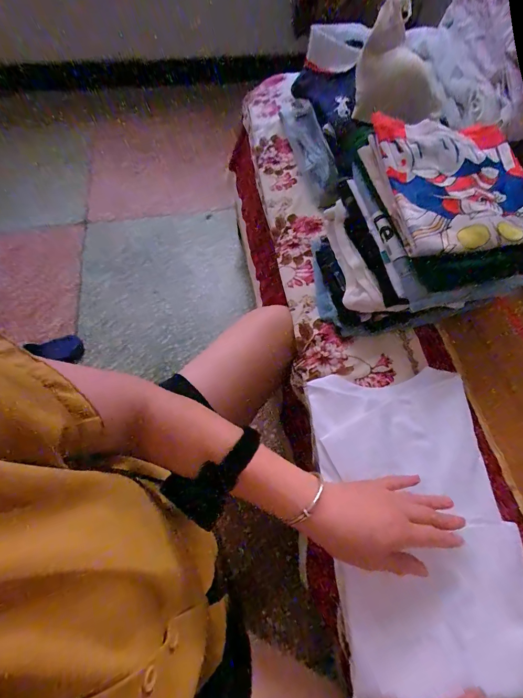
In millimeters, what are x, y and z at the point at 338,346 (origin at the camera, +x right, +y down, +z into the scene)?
(125, -3, 482)

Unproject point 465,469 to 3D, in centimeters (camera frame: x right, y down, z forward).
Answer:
(26.5, 15.4, 38.4)

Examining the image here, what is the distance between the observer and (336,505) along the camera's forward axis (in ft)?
1.003

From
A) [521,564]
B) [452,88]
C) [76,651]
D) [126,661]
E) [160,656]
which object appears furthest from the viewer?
[452,88]

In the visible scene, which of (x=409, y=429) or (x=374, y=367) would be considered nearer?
(x=409, y=429)

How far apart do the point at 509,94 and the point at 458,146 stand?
0.941ft

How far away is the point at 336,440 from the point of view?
412 millimetres

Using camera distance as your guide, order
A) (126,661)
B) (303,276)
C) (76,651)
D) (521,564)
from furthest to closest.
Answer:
1. (303,276)
2. (521,564)
3. (126,661)
4. (76,651)

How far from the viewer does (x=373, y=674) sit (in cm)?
31.0

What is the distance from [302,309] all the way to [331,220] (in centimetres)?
15.7

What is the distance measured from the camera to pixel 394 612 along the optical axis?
0.336 metres

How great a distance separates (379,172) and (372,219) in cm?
5.9

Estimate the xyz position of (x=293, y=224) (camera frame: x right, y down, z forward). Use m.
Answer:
(0.068, -0.235, 0.600)

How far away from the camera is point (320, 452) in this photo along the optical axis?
0.412m

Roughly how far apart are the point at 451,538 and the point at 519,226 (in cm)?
37.6

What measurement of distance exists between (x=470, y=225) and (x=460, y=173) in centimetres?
9.8

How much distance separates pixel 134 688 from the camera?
196 millimetres

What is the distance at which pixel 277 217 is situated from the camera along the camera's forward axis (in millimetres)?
613

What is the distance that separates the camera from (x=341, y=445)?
40.8 cm

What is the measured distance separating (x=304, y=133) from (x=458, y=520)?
731 mm

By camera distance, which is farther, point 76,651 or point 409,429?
point 409,429

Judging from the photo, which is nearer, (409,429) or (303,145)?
(409,429)

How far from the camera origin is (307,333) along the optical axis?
49.9 centimetres
